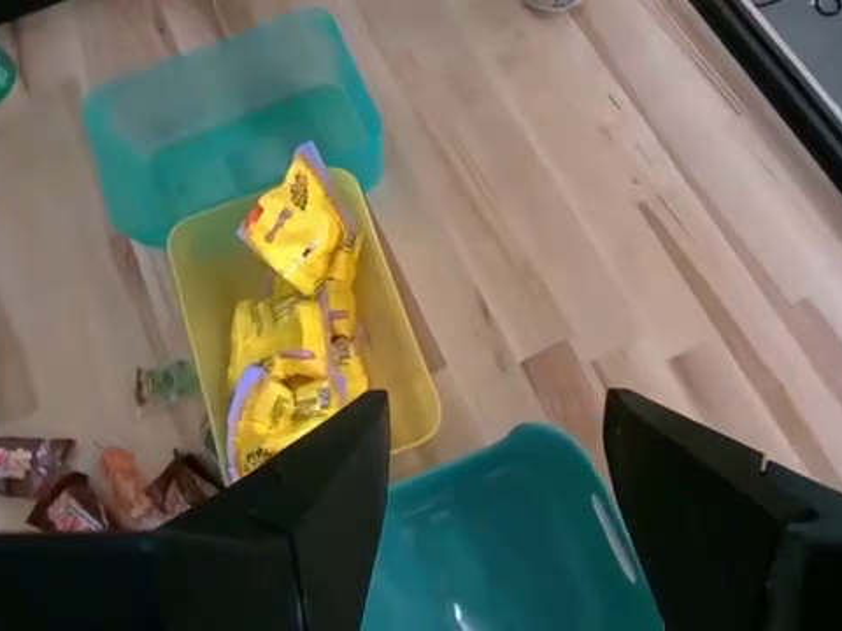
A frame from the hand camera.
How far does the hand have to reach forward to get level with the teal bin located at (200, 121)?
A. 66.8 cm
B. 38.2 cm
B
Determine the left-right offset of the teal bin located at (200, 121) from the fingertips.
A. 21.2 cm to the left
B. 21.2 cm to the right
A
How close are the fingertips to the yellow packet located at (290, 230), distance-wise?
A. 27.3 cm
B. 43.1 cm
A
